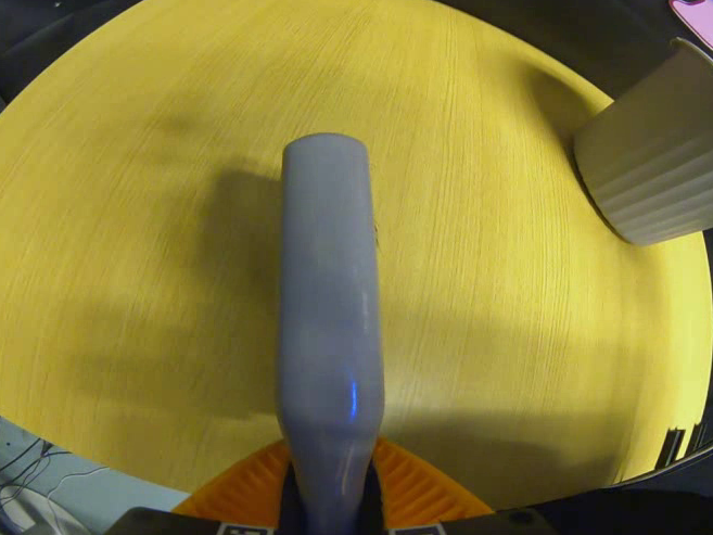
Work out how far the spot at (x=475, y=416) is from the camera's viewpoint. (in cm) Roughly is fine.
22 centimetres

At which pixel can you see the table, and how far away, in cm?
(x=96, y=211), 18 centimetres

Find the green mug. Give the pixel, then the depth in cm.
no green mug visible

